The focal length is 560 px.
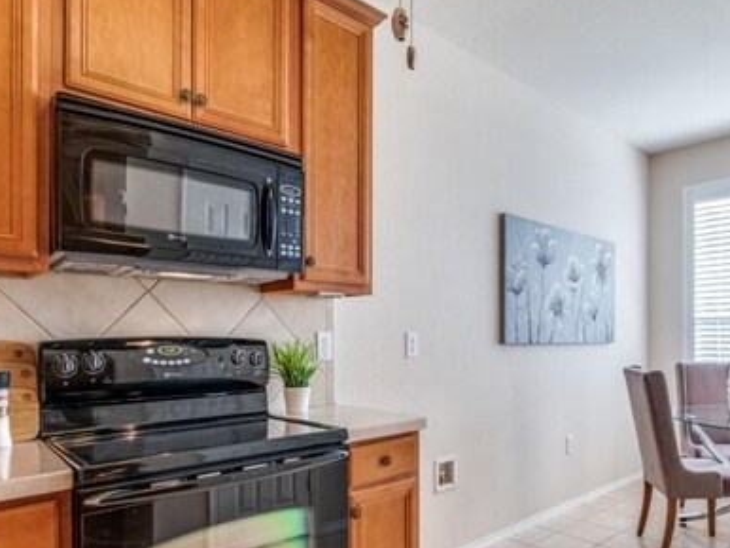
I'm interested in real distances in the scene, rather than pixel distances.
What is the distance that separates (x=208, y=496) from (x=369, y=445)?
0.59 m

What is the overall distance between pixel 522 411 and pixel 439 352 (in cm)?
83

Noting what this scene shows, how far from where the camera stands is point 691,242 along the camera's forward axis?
4227 mm

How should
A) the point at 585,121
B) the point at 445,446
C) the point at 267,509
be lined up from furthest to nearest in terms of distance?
the point at 585,121 → the point at 445,446 → the point at 267,509

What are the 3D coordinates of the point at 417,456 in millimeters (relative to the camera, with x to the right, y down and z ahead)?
(201, 686, 2016)

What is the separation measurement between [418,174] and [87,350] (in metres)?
1.68

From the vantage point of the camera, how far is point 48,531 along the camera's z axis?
131 cm

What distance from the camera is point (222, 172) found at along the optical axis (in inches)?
74.3

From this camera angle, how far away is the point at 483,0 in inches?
105

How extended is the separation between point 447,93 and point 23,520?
2575 mm

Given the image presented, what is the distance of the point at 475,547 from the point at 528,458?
0.66 meters

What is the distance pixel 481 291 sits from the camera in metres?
3.09

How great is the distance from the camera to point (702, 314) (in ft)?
13.4

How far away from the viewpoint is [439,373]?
2.83m

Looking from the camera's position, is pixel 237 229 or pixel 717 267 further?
pixel 717 267

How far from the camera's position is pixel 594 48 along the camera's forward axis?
9.83 feet

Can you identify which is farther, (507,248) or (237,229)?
(507,248)

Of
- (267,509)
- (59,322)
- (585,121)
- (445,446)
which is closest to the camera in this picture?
(267,509)

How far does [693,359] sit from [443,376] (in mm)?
2588

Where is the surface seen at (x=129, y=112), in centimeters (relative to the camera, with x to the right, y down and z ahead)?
(-63, -43, 175)

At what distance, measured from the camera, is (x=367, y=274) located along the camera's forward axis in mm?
2251

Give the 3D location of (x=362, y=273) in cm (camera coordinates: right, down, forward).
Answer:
(1, 1, 224)

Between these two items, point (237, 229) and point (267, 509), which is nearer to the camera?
point (267, 509)
